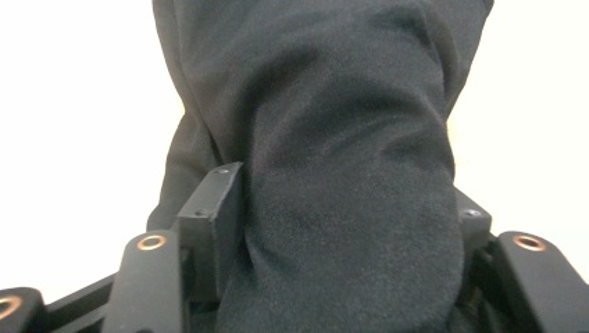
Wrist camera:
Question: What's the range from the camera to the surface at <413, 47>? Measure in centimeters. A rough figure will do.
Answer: 8 cm

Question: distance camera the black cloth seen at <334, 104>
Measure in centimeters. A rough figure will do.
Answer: 7 cm

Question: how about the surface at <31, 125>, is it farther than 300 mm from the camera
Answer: no

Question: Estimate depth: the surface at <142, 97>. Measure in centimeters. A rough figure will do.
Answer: 15 cm

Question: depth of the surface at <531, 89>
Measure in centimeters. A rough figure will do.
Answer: 15 cm

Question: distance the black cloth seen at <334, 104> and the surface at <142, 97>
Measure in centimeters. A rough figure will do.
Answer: 11 cm

